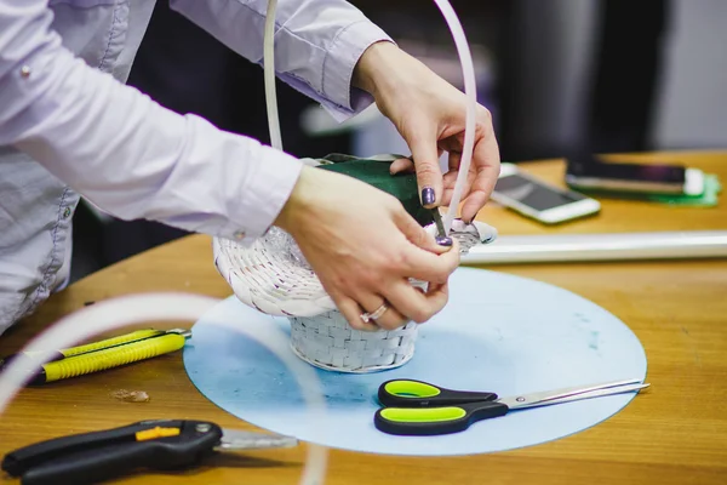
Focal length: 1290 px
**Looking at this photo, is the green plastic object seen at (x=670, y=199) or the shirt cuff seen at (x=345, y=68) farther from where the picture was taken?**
The green plastic object.

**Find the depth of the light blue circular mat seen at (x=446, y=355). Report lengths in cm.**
Roughly 102.8 centimetres.

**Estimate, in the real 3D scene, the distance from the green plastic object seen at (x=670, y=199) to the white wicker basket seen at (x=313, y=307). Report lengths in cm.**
Roughly 57.7 centimetres.

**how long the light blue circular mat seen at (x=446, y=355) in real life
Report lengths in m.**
Roughly 0.353 metres.

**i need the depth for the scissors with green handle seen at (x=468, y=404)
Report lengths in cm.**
Roughly 93.7 centimetres.

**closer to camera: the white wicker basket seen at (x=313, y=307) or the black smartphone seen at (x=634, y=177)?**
The white wicker basket.

